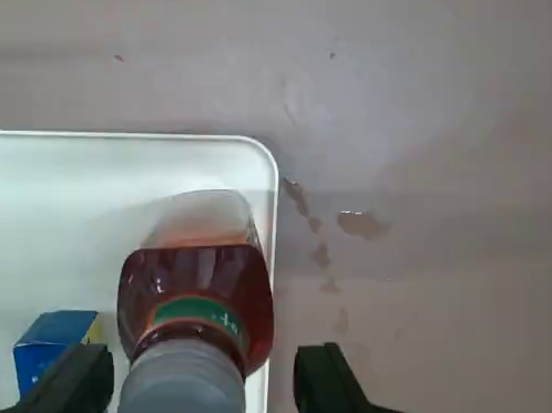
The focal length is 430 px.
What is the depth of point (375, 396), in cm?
40.3
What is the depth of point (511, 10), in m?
0.33
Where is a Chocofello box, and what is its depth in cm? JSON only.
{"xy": [57, 330], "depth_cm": 34.4}
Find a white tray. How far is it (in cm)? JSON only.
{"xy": [49, 215], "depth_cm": 35.9}
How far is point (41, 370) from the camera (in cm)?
32.2
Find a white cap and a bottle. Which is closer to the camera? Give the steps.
White cap: at (182, 396), depth: about 12.4 cm
Bottle: at (195, 297), depth: about 16.8 cm
Comparison: 12.4 < 16.8
Answer: white cap
